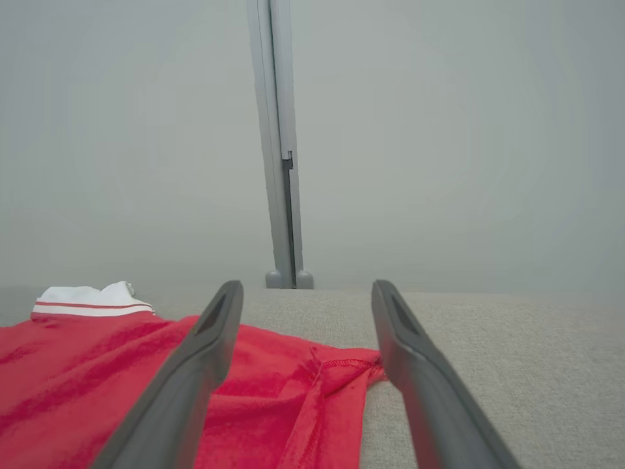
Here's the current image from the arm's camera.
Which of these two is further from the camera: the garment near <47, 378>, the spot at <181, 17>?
The spot at <181, 17>.
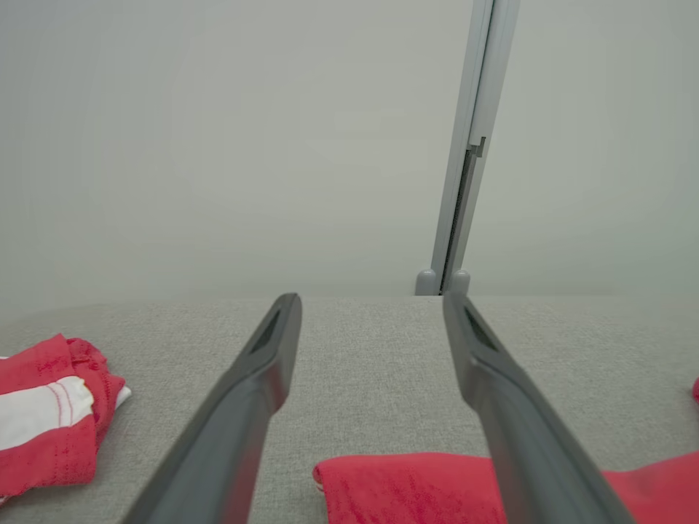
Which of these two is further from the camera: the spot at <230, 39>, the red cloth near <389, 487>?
The spot at <230, 39>.
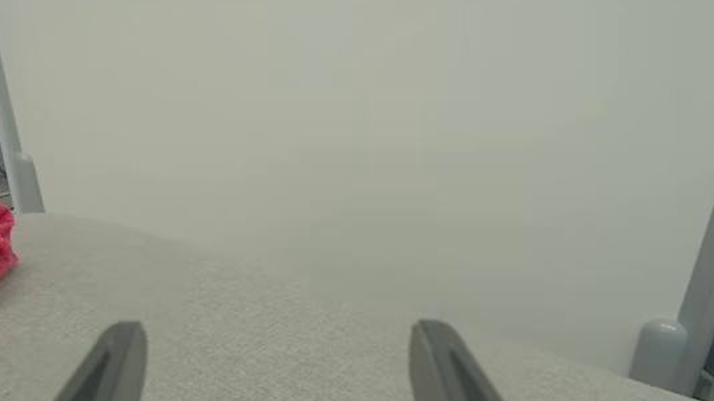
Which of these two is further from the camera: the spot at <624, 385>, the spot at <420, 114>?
The spot at <420, 114>.
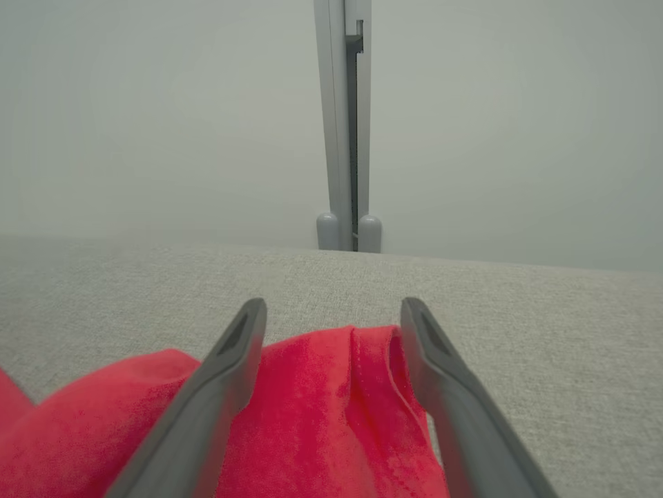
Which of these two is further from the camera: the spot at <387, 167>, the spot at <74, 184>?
The spot at <74, 184>.
